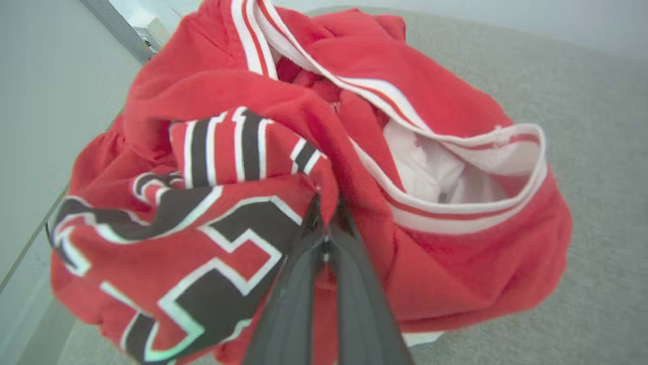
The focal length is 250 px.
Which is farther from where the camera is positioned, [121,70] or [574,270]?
[121,70]

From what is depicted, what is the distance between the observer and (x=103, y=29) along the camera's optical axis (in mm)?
562

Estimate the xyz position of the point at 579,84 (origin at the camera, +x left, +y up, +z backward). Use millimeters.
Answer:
(-208, 89, -188)

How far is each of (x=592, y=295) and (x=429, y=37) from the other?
23.7 centimetres

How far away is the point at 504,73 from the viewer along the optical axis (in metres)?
0.200

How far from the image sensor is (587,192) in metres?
0.146

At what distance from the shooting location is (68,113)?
55.9 cm

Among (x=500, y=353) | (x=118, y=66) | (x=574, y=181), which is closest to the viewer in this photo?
(x=500, y=353)

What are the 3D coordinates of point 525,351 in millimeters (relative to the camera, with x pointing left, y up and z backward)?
(-102, -80, -119)

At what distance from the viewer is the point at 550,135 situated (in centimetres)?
16.7

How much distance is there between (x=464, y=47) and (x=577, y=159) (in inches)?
5.32

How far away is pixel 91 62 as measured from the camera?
56.8cm

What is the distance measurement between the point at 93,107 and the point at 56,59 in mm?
130

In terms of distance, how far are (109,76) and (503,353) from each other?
0.909m

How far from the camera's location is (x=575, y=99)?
0.593 feet

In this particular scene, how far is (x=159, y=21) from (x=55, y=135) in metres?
0.367

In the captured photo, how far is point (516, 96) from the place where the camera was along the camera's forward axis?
0.186 metres

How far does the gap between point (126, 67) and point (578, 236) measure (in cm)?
93.5

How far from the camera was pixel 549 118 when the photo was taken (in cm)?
17.3

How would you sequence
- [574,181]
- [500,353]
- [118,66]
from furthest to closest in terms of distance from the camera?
[118,66] > [574,181] > [500,353]

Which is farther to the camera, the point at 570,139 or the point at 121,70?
the point at 121,70

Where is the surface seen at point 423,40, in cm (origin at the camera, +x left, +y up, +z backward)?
(-9.5, 14.6, -23.1)
